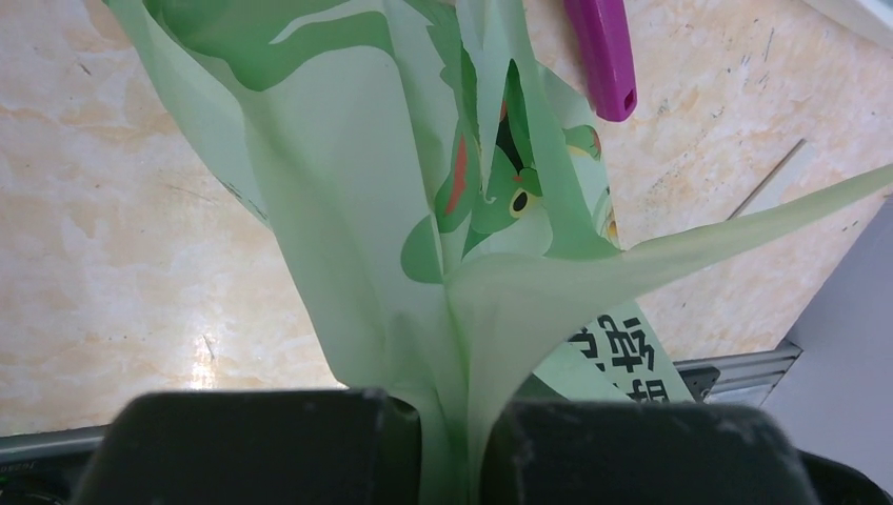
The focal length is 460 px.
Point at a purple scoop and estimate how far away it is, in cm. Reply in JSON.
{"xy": [612, 95], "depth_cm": 27.6}
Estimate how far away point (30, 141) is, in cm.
19.4
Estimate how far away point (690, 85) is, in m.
0.332
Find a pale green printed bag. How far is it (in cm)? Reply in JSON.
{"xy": [376, 118], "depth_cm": 14.5}
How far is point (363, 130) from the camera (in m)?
0.142
